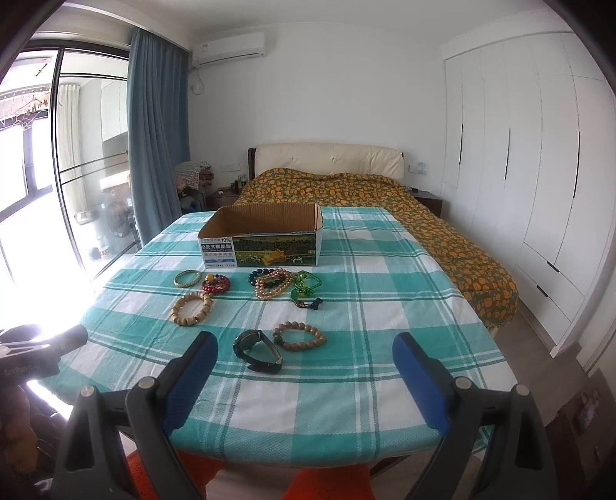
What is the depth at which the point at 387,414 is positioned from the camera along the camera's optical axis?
9.21 inches

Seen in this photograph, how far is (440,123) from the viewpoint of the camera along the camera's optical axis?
7.085ft

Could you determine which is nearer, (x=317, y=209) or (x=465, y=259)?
(x=317, y=209)

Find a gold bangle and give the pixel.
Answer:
[188,277]

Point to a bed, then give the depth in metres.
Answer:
(385,192), 2.204 metres

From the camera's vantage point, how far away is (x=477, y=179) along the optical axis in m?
1.81

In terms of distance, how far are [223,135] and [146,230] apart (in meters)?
1.45

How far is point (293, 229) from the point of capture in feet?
2.30

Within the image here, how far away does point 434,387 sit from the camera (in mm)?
70

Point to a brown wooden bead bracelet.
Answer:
[299,335]

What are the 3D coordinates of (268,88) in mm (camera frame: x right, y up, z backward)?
(-387, 1995, -2080)

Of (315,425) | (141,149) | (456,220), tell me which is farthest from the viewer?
(456,220)

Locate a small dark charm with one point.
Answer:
[309,305]

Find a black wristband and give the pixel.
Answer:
(256, 352)

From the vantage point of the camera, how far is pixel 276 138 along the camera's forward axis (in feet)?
7.82

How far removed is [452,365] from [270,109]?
2.78 metres

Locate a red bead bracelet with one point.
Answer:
[216,284]

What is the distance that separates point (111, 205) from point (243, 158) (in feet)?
5.49

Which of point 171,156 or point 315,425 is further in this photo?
point 171,156

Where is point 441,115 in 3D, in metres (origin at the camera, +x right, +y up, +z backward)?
(1.700, 1.864, -2.103)

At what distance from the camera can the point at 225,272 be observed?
1.738 ft

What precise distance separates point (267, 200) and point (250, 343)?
6.262 feet

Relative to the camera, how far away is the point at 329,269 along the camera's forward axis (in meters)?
0.53
